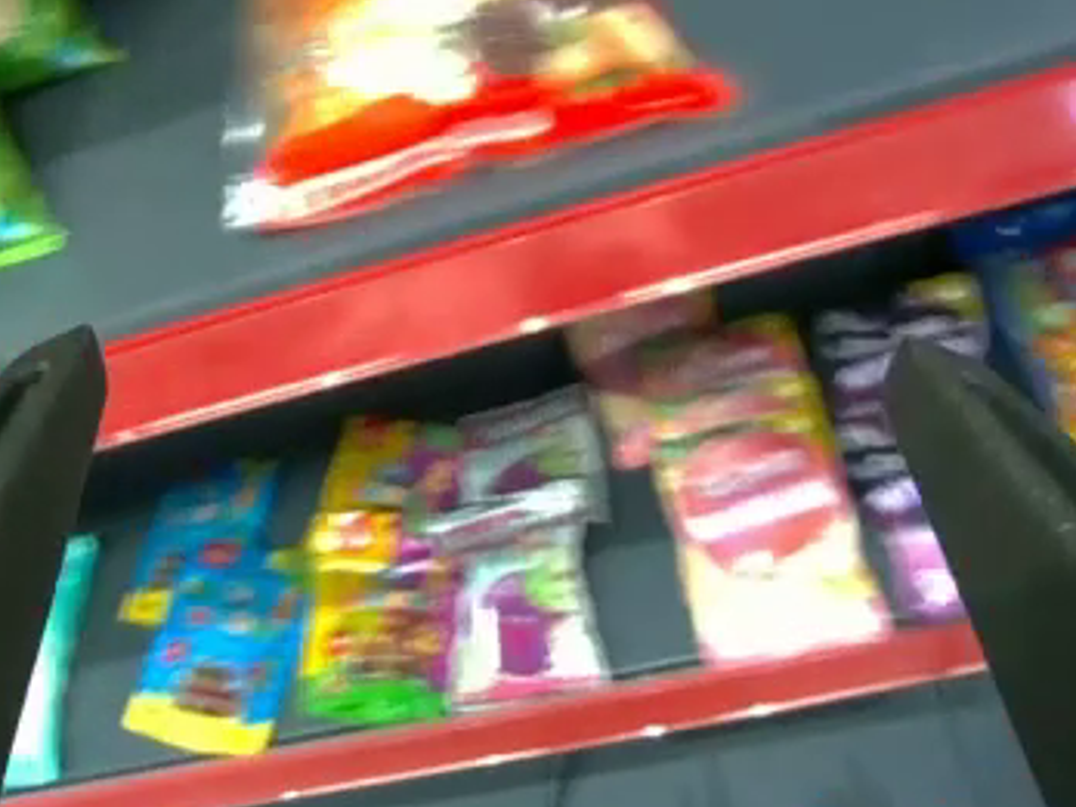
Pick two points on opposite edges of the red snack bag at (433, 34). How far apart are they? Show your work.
Actual span ≈ 16.5 cm
Endpoints: (251, 34), (672, 34)
Span in the image = 672 - 251 = 421 px
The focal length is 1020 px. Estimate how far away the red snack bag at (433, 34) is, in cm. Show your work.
Depth = focal length * actual span / span in the image = 1020 * 16.5 / 421 = 40.0 cm
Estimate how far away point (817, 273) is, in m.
0.788
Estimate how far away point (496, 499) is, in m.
0.771
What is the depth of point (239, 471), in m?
0.879
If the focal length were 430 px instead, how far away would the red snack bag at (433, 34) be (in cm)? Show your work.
Depth = focal length * actual span / span in the image = 430 * 16.5 / 421 = 16.9 cm
